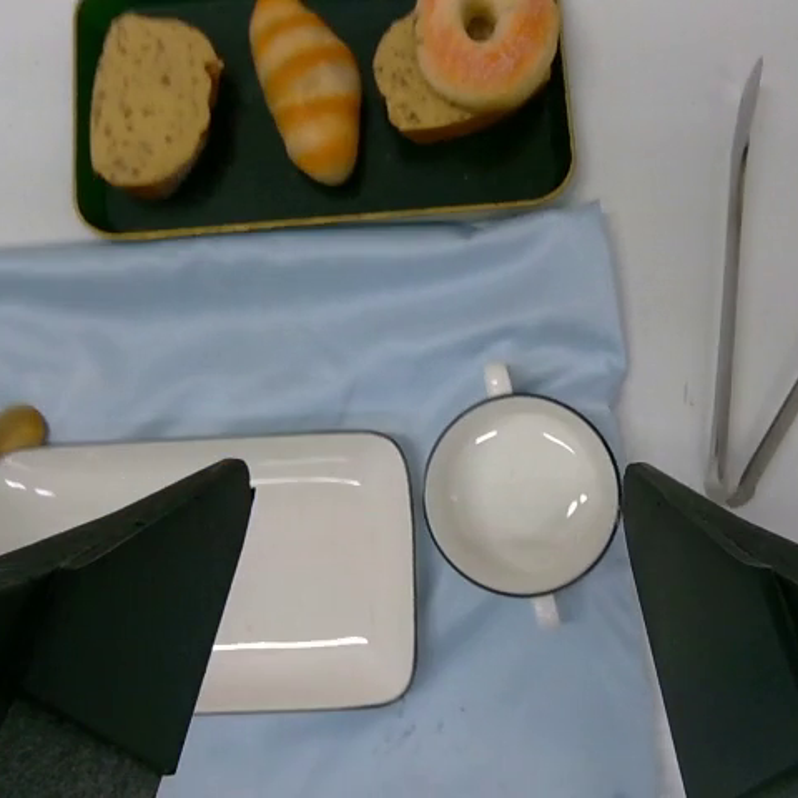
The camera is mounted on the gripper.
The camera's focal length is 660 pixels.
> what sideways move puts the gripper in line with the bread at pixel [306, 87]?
Left: 8.8 cm.
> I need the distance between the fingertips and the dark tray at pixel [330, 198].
Roughly 31.0 cm.
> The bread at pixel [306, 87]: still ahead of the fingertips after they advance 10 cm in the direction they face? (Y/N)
Y.
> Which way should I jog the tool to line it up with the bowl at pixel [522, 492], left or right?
Right.
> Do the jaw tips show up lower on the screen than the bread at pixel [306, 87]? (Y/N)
Y.
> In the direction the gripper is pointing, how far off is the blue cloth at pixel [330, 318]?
Roughly 21.2 cm.
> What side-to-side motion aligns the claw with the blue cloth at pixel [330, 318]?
Left: 7.5 cm.
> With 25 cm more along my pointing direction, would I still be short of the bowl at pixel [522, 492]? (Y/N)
N.
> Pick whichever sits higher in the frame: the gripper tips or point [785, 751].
The gripper tips.
